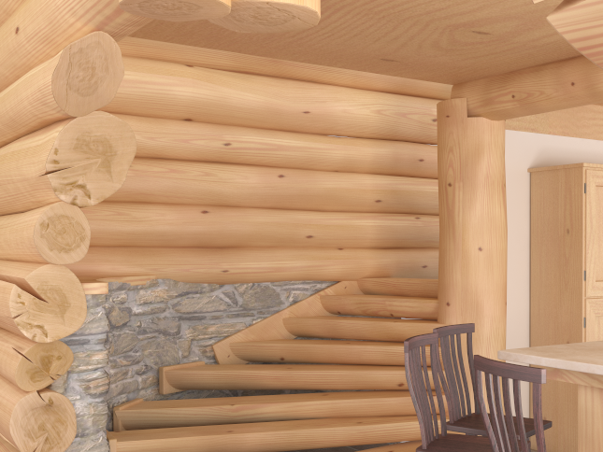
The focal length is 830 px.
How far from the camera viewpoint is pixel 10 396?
498 cm

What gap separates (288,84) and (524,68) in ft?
6.95

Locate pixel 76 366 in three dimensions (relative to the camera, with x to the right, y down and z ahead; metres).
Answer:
(-1.35, 0.85, 5.07)

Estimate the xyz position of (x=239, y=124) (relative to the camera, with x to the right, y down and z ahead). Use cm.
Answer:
(-51, -85, 704)

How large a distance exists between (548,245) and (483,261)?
0.71m

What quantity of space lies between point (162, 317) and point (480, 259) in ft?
8.42

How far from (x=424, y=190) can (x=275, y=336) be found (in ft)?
6.73

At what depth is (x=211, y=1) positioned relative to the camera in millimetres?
3025

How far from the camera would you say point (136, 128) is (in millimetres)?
6508

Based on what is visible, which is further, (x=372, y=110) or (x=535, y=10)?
(x=372, y=110)

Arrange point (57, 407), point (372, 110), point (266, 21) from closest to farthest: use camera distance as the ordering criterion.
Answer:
point (266, 21), point (57, 407), point (372, 110)

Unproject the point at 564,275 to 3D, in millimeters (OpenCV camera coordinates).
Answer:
(2151, 408, 6657)

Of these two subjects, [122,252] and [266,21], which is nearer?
[266,21]

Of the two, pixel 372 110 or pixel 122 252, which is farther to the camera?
pixel 372 110

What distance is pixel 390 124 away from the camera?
25.2 ft

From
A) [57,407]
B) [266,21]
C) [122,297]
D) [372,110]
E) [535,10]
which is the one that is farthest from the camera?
[372,110]

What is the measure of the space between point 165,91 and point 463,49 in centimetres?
239

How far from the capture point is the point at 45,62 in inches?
179

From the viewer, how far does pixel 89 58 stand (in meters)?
4.19

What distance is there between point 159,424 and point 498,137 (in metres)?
3.39

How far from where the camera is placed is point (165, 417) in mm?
6010

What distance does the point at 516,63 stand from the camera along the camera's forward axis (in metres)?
5.88

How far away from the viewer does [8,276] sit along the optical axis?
5.15 m
